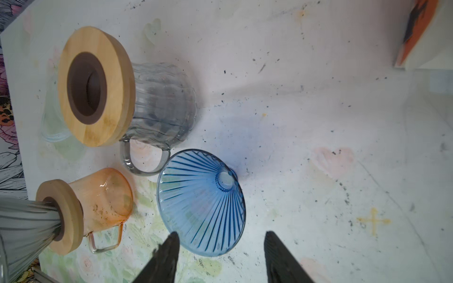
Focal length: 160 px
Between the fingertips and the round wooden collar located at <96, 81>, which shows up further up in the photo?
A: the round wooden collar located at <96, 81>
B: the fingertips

A

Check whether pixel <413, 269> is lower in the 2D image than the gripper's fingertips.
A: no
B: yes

B

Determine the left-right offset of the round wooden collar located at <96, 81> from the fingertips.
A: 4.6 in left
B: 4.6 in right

A

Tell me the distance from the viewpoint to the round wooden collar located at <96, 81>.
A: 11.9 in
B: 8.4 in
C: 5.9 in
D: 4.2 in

C

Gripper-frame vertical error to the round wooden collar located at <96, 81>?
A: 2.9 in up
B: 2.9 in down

A

